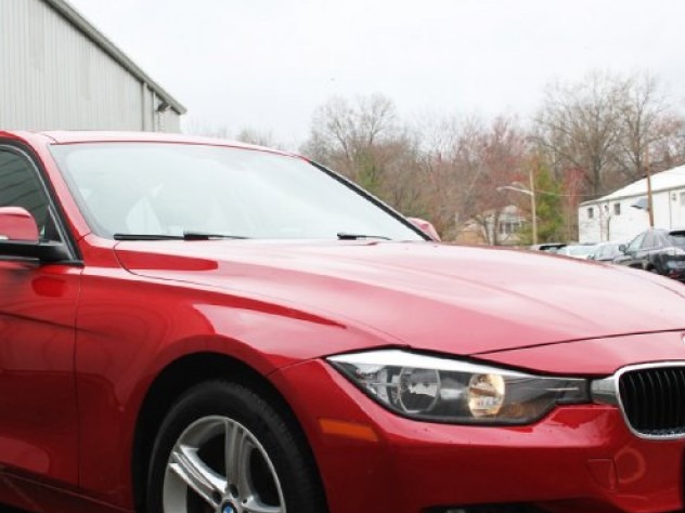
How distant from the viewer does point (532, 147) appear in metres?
77.6

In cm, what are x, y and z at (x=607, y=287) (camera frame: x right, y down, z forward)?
(79, 9, 316)

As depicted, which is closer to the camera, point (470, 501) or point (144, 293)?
point (470, 501)

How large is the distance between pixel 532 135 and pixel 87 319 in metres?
76.4

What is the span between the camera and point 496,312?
269 centimetres

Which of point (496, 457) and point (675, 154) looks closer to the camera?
point (496, 457)

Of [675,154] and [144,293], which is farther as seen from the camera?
[675,154]

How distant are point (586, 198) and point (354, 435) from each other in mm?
81024

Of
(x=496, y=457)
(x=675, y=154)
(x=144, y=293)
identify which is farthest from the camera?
(x=675, y=154)

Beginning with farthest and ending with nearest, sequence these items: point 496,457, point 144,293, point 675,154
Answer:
point 675,154 → point 144,293 → point 496,457

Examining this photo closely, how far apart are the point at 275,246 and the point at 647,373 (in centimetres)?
127

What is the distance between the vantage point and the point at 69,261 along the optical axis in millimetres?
3364

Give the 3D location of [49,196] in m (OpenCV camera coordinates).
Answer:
(-1.03, -0.21, 3.61)

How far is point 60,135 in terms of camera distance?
13.0 feet

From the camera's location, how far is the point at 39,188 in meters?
3.68

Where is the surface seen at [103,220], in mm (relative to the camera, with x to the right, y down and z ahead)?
(-809, -123, 3494)

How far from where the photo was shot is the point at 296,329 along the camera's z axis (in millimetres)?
2632

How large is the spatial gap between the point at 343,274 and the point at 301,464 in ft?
1.96

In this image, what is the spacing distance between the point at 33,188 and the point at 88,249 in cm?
52

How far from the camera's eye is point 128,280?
3137mm

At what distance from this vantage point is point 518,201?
73.8 meters

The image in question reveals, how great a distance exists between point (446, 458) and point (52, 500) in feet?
5.01

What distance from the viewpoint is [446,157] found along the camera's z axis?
2565 inches
